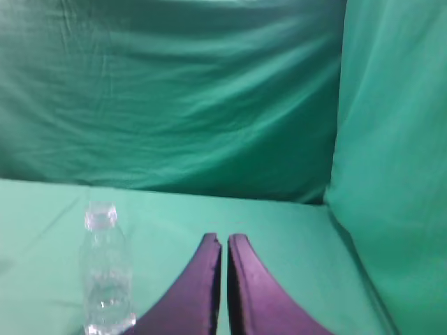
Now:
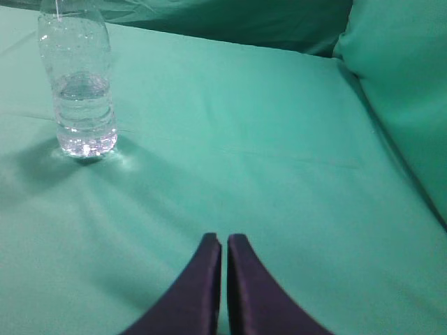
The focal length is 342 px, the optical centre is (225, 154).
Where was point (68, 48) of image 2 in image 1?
[100, 267]
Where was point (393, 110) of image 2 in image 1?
[377, 272]
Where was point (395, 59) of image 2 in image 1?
[370, 227]
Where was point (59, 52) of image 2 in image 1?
[93, 272]
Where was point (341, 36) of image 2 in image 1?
[327, 188]
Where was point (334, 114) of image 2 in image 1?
[328, 272]
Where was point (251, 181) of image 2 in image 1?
out of view
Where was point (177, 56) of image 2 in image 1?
[186, 220]
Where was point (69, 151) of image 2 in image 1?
out of view
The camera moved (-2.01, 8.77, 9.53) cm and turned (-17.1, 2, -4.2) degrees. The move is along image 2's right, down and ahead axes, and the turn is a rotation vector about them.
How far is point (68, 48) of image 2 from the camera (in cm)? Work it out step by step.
Same point in image 1: (100, 267)
Lens distortion: small
With the camera's turn undone = (100, 267) rotated by (17.1, -2, 4.2) degrees = (88, 153)
Shift in y = 153 - 48 = 105 px
Pixels from centre = 153 - 154 = -1 px
Depth = (focal length * move down - pixels from centre * move ahead) / shift = (342 * 8.77 - (-1) * 9.53) / 105 = (2999.34 - (-9.53)) / 105 = 3008.87 / 105 = 28.7 cm
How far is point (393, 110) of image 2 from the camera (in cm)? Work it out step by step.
Same point in image 1: (377, 272)
Lens distortion: small
With the camera's turn undone = (377, 272) rotated by (17.1, -2, 4.2) degrees = (350, 174)
Shift in y = 174 - 110 = 64 px
Pixels from centre = 174 - 154 = 20 px
Depth = (focal length * move down - pixels from centre * move ahead) / shift = (342 * 8.77 - 20 * 9.53) / 64 = (2999.34 - 190.6) / 64 = 2808.74 / 64 = 43.9 cm
